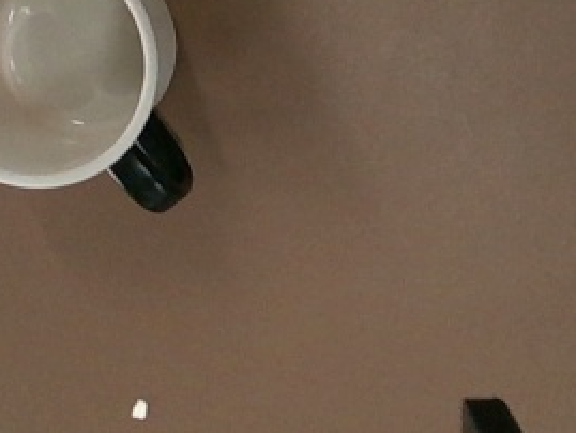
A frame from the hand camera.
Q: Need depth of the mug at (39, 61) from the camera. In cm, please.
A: 37.8 centimetres.
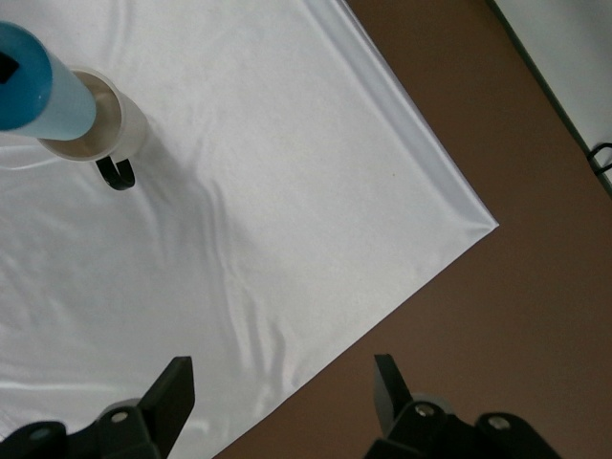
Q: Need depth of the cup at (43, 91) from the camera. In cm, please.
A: 24.9 centimetres.
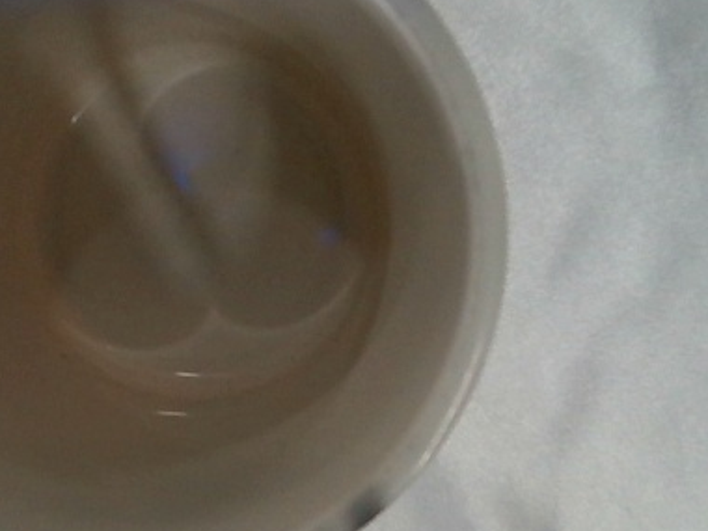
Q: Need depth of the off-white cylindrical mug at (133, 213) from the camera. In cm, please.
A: 16.1 centimetres.
